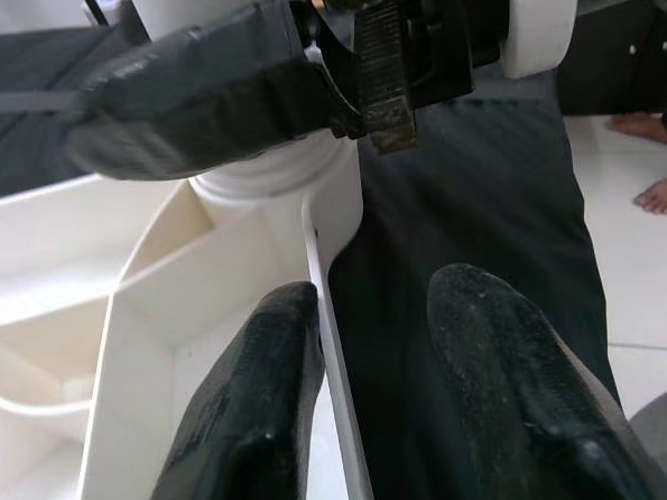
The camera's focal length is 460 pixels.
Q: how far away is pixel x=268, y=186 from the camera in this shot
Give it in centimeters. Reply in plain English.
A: 14.3 cm or so.
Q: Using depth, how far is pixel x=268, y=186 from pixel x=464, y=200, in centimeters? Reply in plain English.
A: approx 8.0 cm
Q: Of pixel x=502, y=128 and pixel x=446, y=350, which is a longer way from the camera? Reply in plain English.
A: Pixel x=502, y=128, I'd say.
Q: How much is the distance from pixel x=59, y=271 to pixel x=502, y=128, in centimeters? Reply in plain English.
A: Roughly 20.0 cm.
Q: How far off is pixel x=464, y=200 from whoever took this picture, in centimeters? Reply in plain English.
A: I'd say 17.8 cm.
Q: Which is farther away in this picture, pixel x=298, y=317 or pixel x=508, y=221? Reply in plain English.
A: My answer is pixel x=508, y=221.
